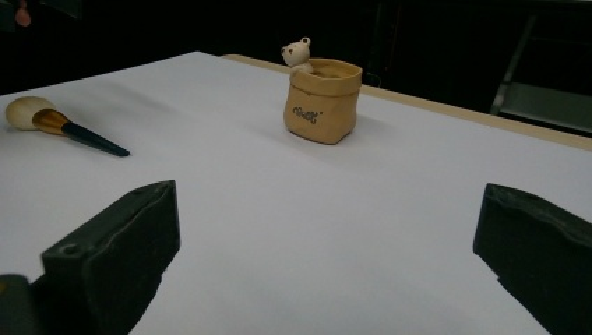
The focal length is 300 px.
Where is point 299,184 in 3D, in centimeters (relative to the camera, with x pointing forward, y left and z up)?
(28.3, -0.4, -1.6)

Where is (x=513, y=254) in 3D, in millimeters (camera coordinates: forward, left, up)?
(76, -55, -22)

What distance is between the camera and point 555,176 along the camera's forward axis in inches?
11.44

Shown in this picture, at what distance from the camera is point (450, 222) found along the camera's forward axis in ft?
0.790

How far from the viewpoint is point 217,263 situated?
0.210 meters

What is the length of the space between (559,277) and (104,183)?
1.064 ft

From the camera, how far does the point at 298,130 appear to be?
1.155 feet

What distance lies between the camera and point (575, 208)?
252mm

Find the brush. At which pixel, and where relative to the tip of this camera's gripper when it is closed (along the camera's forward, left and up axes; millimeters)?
(56, 124), offset (238, 287, 56)

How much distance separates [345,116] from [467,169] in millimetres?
134

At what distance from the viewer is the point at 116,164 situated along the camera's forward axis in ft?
1.027

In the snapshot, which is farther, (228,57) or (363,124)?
(228,57)

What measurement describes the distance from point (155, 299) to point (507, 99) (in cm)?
172.9

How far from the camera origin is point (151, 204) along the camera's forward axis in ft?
0.230

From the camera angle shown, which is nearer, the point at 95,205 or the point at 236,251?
the point at 236,251

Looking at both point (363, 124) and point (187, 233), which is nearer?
point (187, 233)

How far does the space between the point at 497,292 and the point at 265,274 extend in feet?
0.485

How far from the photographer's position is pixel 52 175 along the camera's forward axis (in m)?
0.296
